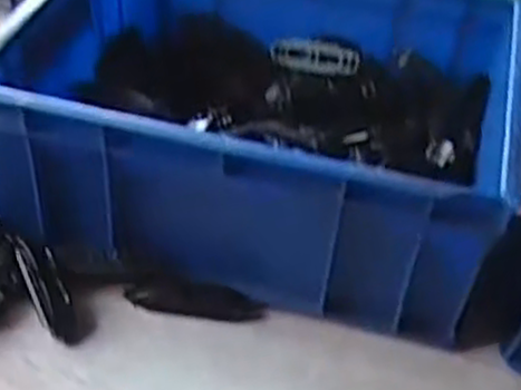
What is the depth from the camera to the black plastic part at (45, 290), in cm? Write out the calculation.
Opposite edges: (22, 238), (71, 345)
Real size across the line of sight ≈ 7.5 cm
Size in the image = √((71 - 22)² + (345 - 238)²) = 118 px
Focal length ≈ 850 px
Depth = focal length × real size / size in the image = 850 × 7.5 / 118 = 54.0 cm
